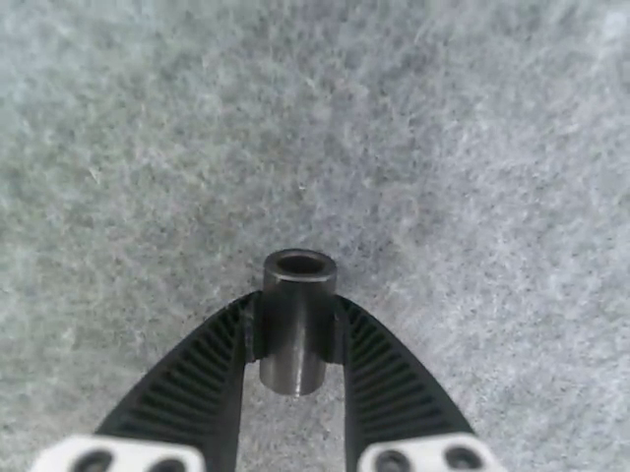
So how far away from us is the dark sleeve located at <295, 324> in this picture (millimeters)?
110 millimetres
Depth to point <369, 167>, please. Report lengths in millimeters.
126 millimetres
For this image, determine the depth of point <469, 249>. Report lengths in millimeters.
133 millimetres
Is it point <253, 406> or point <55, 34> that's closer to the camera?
Point <55, 34>
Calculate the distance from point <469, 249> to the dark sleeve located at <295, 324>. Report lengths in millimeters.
58 millimetres
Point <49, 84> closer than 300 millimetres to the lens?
Yes
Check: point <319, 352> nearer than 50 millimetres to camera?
No
